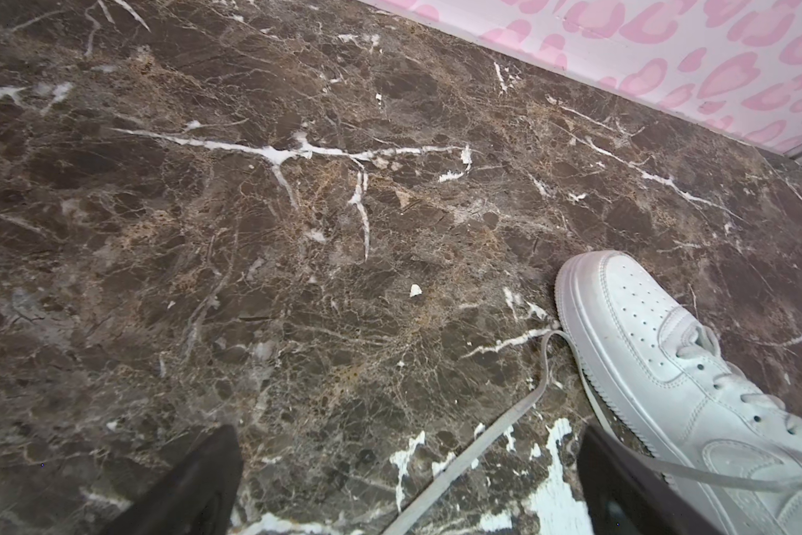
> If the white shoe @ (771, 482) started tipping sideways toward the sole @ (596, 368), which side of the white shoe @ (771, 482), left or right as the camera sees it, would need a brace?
left
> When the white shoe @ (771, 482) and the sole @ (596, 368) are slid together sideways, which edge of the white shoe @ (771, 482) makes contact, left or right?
left
